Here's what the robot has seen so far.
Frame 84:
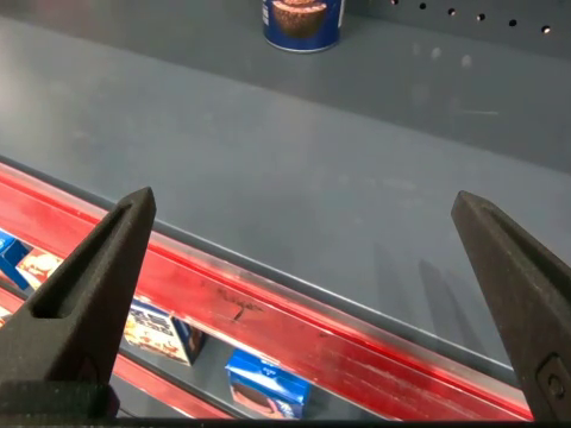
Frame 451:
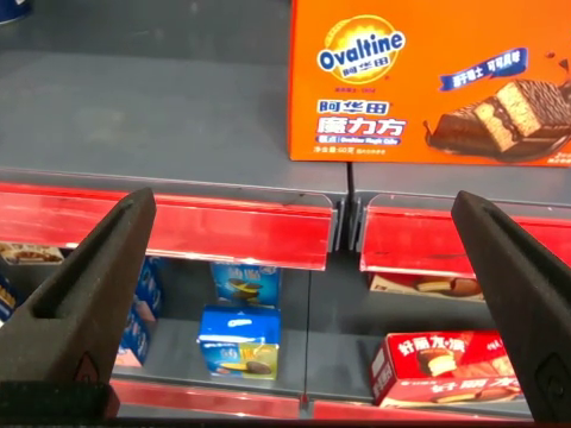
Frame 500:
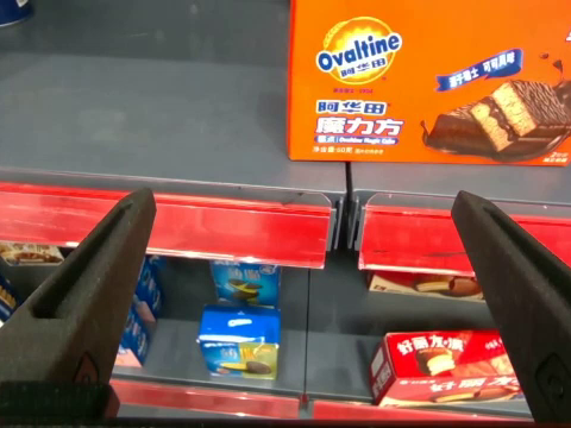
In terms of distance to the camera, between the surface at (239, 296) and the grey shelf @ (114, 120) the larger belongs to the surface at (239, 296).
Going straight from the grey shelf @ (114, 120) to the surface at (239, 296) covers 37 cm.
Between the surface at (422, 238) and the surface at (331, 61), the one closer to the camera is the surface at (331, 61).
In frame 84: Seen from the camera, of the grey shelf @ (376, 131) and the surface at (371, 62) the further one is the surface at (371, 62).
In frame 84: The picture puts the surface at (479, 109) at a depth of 25 cm.
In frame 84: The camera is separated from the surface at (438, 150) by 23 cm.
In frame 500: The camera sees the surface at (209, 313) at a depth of 47 cm.
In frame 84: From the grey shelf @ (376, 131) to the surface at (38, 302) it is 20 cm.
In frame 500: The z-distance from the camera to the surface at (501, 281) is 10 cm.
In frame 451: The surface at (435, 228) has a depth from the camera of 22 cm.
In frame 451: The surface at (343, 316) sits 61 cm from the camera.
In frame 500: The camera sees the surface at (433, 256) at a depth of 23 cm.
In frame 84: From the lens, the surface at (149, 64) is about 28 cm away.
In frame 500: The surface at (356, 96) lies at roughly 21 cm from the camera.
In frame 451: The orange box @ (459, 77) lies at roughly 20 cm from the camera.
